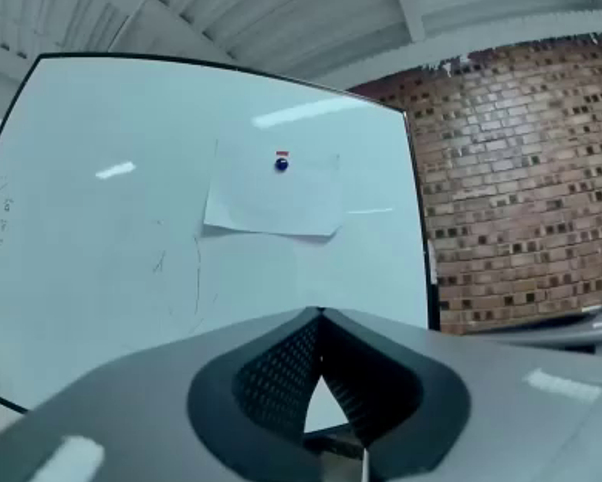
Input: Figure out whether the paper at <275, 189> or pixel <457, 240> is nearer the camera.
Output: The paper at <275, 189>.
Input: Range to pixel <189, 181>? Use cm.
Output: Approx. 44.1 cm.
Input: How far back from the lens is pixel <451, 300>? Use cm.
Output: Approx. 109.7 cm.
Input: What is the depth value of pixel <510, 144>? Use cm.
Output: Approx. 89.9 cm.
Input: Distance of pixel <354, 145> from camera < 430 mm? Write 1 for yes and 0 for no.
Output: 0
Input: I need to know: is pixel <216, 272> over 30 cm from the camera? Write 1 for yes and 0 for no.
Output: 1
